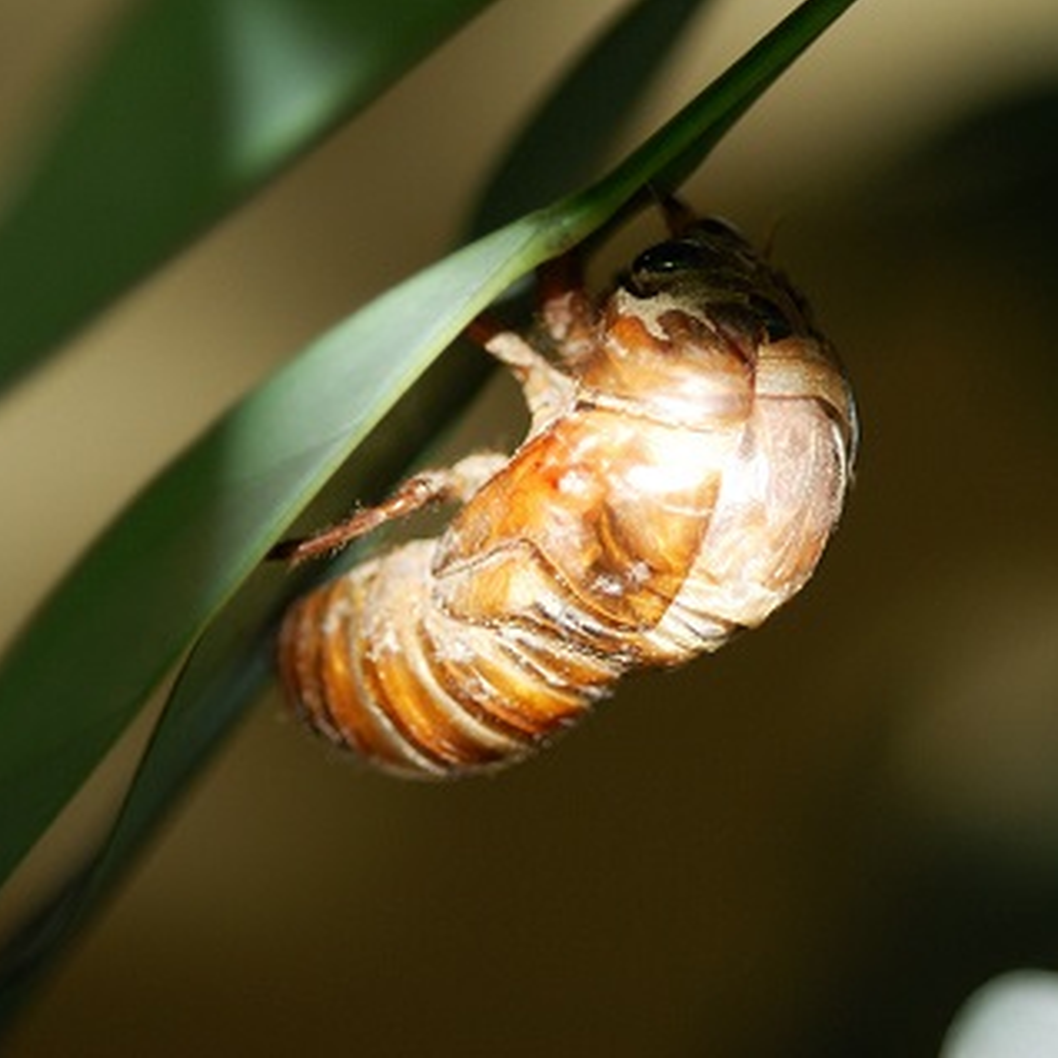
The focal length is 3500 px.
1. The translucent shell further away than the green leaf @ (x=161, y=158)?
yes
2. Compare the depth of the point at (x=726, y=304) and the point at (x=334, y=377). Which is farther? Tell me briefly.
the point at (x=726, y=304)
3. If I'm looking through this camera, how far away is the point at (x=164, y=603)? No need to be exact. Tell me briefly.
Maybe 13 cm.
4. camera to the point at (x=357, y=4) distance pls
No need to be exact. Tell me briefly.
It's about 14 cm away.
5. Judging from the image, how far is the point at (x=726, y=304) from the point at (x=334, y=377)? No need to be exact. Tell me briefly.
About 4 cm apart.
6. How long would a straight line from the translucent shell @ (x=593, y=517) to the green leaf @ (x=161, y=158) be? No need to be exact. Tell me briefly.
Around 4 cm, point to point.
